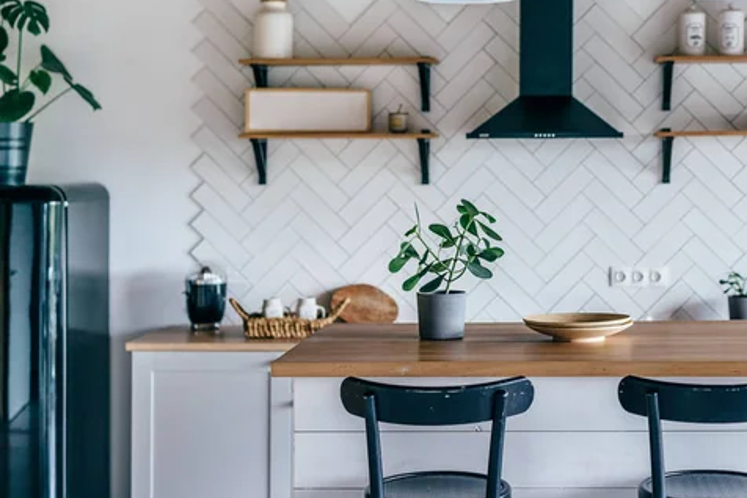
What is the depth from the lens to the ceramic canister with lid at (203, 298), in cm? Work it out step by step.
Opposite edges: (205, 265), (205, 331)
Real size parallel to the image plane ~ 28.0 cm
Size in the image = 331 - 265 = 66 px
Focal length ~ 1180 px
Depth = focal length * real size / size in the image = 1180 * 28.0 / 66 = 500.6 cm
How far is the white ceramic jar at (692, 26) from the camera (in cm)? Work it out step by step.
Opposite edges: (693, 3), (693, 55)
Real size parallel to the image plane ~ 22.1 cm
Size in the image = 55 - 3 = 52 px
Depth = focal length * real size / size in the image = 1180 * 22.1 / 52 = 501.5 cm
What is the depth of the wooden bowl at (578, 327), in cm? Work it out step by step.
Opposite edges: (523, 322), (633, 322)
Real size parallel to the image plane ~ 32.7 cm
Size in the image = 633 - 523 = 110 px
Depth = focal length * real size / size in the image = 1180 * 32.7 / 110 = 350.8 cm
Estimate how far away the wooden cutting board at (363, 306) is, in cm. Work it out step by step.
Opposite edges: (327, 306), (398, 306)
Real size parallel to the image plane ~ 31.2 cm
Size in the image = 398 - 327 = 71 px
Depth = focal length * real size / size in the image = 1180 * 31.2 / 71 = 518.5 cm
